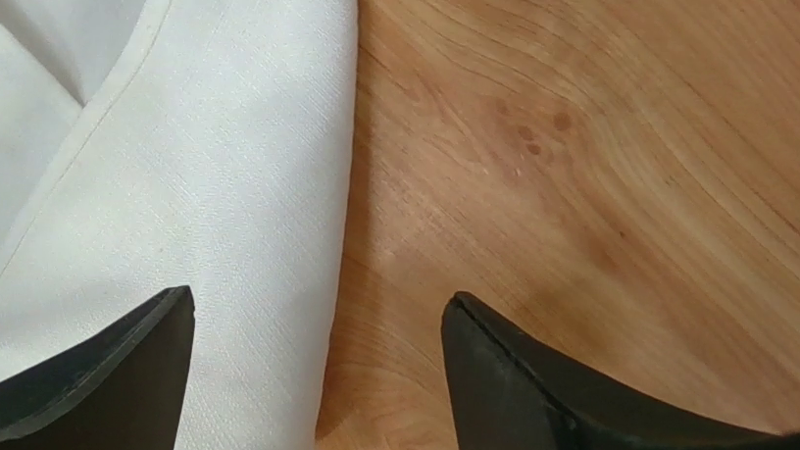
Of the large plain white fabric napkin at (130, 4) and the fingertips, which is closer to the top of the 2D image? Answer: the large plain white fabric napkin at (130, 4)
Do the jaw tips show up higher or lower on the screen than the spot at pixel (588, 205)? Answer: lower
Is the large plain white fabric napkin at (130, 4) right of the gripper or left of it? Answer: left
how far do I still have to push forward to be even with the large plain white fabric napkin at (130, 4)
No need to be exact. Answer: 6 inches
